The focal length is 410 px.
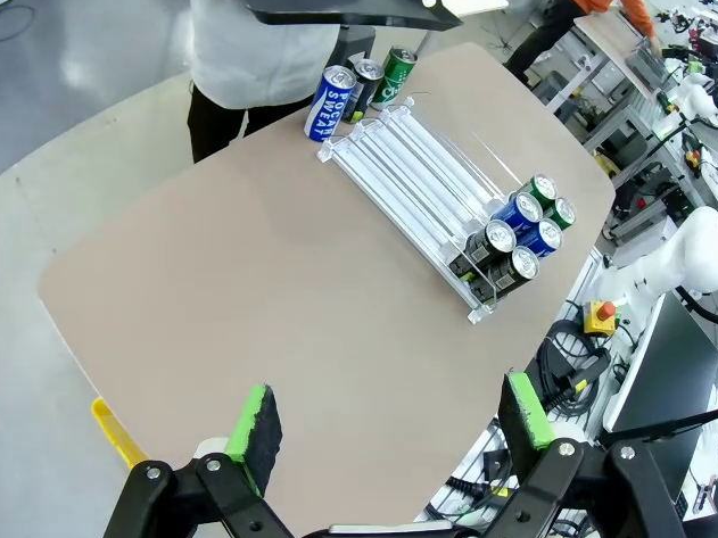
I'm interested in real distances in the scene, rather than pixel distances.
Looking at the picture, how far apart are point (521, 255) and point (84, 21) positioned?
164.1 centimetres

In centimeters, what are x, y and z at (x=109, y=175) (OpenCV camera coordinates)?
(-99.8, -37.6, 141.6)

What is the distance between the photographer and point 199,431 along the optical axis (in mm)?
450

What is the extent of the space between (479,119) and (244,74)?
516mm

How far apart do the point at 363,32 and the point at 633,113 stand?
1420 millimetres

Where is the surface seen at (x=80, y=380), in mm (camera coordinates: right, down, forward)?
(-921, 366, 1108)

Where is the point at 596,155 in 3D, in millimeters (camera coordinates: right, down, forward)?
(1516, -728, 2260)

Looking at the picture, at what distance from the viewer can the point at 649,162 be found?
75.18 inches

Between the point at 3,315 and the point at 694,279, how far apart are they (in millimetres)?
2040

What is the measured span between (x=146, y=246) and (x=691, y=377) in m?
1.42

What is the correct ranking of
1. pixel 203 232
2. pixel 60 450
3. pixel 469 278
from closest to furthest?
1. pixel 203 232
2. pixel 469 278
3. pixel 60 450

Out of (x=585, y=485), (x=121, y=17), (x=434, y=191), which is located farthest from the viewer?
(x=121, y=17)

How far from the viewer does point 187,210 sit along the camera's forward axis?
0.55 m

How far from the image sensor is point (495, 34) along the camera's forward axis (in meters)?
2.83

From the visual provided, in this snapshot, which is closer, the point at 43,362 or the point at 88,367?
the point at 88,367

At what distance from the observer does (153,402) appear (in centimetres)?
44.3

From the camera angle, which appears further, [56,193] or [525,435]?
[56,193]

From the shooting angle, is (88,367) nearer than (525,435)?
No

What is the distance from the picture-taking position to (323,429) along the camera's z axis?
50.3 centimetres

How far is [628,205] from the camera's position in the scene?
2270 millimetres

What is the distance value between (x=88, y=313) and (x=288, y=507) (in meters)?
0.36

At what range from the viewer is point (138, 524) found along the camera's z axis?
0.07 metres

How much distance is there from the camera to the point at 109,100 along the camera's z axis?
154.4cm
